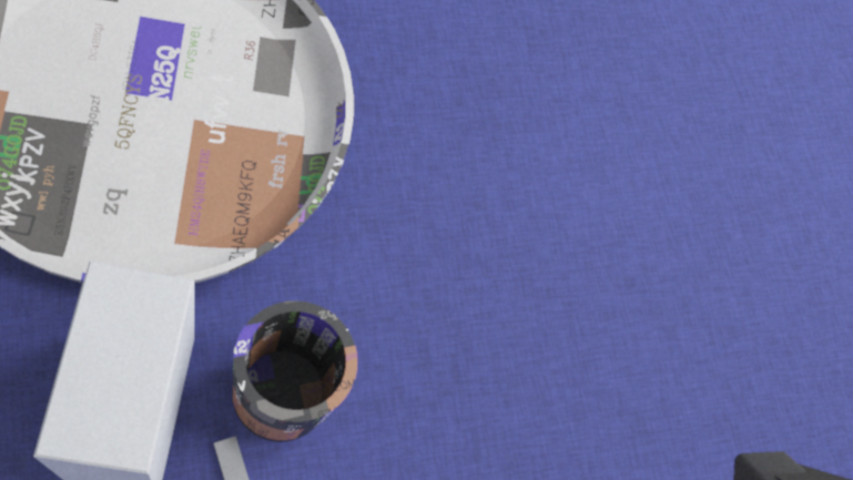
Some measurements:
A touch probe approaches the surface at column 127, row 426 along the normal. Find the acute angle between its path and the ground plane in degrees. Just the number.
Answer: 90
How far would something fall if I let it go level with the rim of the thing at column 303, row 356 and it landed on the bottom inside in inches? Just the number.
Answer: 2.2
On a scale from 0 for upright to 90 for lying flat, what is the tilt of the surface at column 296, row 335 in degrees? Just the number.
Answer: 2
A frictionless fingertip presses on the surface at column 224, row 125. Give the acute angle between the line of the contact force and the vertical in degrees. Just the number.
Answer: 0
